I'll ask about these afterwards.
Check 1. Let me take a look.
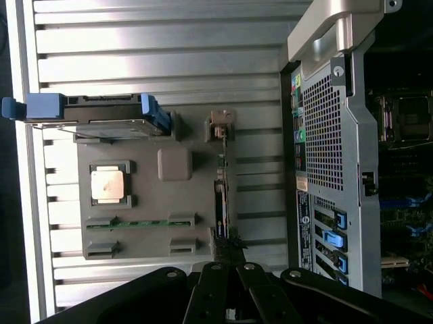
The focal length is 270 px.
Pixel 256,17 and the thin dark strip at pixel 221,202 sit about 26.8 cm from each other.
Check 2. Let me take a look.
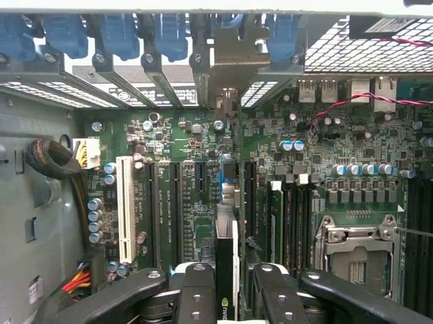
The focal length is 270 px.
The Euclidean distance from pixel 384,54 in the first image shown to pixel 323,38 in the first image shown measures 16.9 cm.
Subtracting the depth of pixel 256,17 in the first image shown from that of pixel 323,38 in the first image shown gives -12.1 cm.
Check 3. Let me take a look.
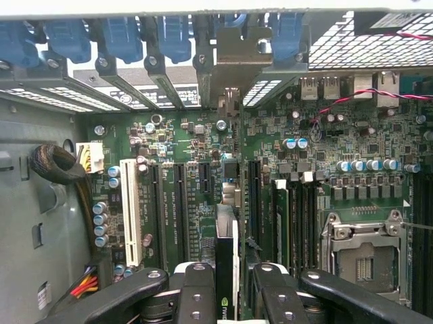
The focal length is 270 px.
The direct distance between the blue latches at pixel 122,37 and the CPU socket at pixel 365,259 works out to 24.8 cm.
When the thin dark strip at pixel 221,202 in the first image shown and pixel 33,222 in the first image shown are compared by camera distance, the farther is pixel 33,222 in the first image shown.
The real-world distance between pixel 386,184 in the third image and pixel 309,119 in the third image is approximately 8.8 cm.
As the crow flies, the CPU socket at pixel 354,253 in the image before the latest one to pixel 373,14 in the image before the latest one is 21.0 cm.
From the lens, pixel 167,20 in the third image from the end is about 37.2 cm away.
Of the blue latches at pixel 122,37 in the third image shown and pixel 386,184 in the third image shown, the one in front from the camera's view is the blue latches at pixel 122,37 in the third image shown.
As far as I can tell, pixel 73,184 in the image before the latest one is 20.9 cm from the camera.
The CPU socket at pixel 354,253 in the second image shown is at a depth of 22.9 cm.
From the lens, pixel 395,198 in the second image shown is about 22.6 cm away.
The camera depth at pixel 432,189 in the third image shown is 22.7 cm.
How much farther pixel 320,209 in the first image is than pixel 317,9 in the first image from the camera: 10.2 cm.
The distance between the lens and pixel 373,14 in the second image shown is 7.3 cm.
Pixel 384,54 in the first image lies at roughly 36.0 cm from the camera.
